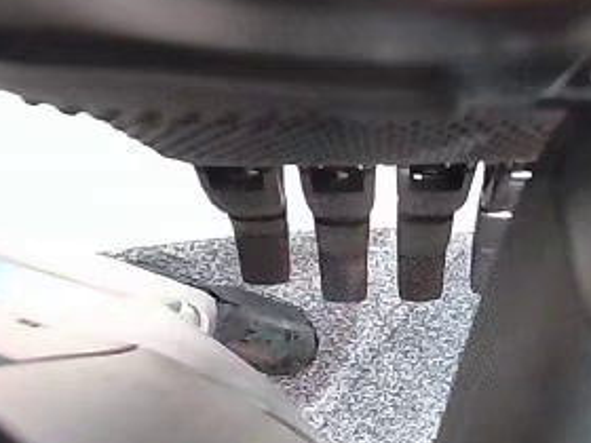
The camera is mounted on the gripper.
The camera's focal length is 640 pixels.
Question: What's the distance to pixel (159, 389) from the camera position, in m? Leave out the unit.
Answer: 0.080

Question: Give me the range from the camera to pixel (541, 161). Use m. Leave out the unit.
Answer: 0.068

Question: Can you tell how far pixel (573, 391) is from the camera, in m? Leave out the unit.
Answer: 0.056

Question: How far into the scene is pixel (328, 138), counting from the camera, in m? Leave out the unit.
Answer: 0.079

Question: Using depth, how far is pixel (288, 363) from pixel (89, 433), in m? Leave out the unit.
Answer: 0.526

Question: Which is nearer to us in this shot, pixel (288, 363) or pixel (89, 433)?
Answer: pixel (89, 433)

